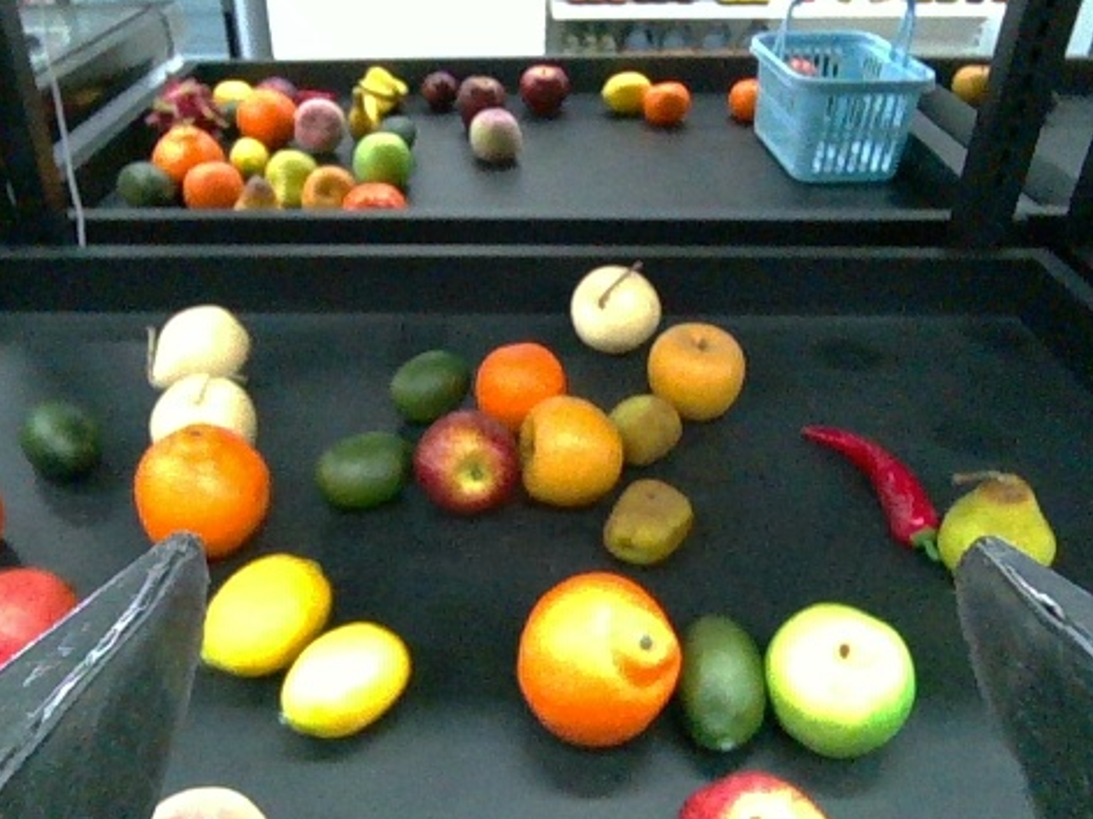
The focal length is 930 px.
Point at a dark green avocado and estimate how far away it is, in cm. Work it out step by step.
Position in the image: (722, 680)
Edges: (722, 615), (722, 752)
Apparent size = 752 - 615 = 137 px
Physical size ≈ 7.9 cm
Distance = focal length × physical size / apparent size = 930 × 7.9 / 137 = 53.6 cm
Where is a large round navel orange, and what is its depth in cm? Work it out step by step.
Position in the image: (597, 660)
Edges: (537, 601), (655, 719)
Apparent size = √((655 - 537)² + (719 - 601)²) = 167 px
Physical size ≈ 9.2 cm
Distance = focal length × physical size / apparent size = 930 × 9.2 / 167 = 51.2 cm
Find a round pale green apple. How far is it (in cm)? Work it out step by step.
Position in the image: (836, 676)
Edges: (804, 748), (870, 615)
Apparent size = √((870 - 804)² + (748 - 615)²) = 148 px
Physical size ≈ 8.5 cm
Distance = focal length × physical size / apparent size = 930 × 8.5 / 148 = 53.4 cm
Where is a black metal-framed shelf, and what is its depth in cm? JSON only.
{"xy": [1057, 377], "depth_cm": 87.6}
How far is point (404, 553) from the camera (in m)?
0.686
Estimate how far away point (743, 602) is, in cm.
63.9
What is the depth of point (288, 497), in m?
0.741
